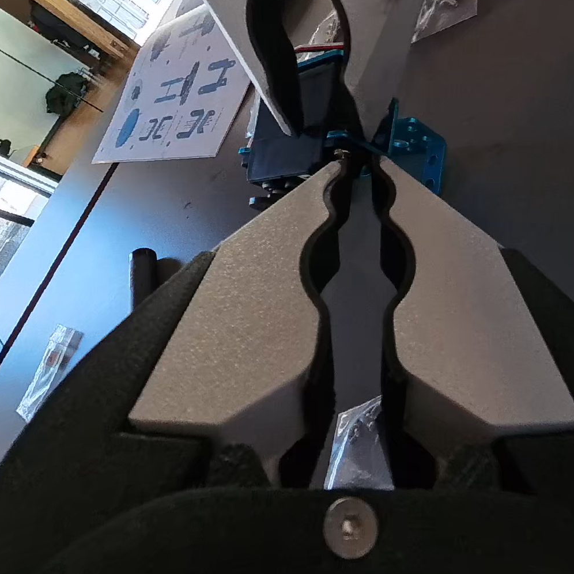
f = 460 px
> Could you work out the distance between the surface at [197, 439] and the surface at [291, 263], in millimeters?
37
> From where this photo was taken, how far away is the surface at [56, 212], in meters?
0.57
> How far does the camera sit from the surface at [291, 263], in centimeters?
9
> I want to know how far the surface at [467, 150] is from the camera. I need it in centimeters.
17
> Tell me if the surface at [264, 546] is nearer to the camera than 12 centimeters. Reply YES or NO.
YES
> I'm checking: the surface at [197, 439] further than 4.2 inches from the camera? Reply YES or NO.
NO
